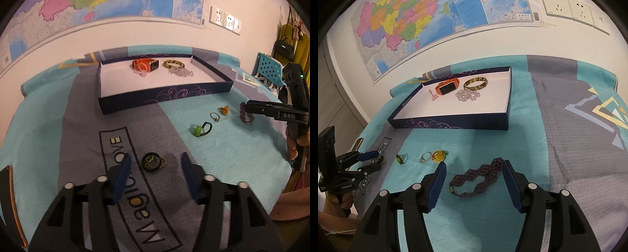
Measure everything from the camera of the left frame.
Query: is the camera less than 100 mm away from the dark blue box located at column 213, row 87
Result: No
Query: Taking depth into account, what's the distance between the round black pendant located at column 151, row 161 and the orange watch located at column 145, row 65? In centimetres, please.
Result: Close to 22.5 cm.
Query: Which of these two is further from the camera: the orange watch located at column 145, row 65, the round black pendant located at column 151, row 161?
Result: Farther: the orange watch
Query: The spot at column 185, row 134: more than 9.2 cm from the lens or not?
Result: Yes
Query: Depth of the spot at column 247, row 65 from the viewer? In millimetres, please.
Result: It's about 568 mm away.
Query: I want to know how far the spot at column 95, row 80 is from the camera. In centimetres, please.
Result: 24.0 cm, roughly.
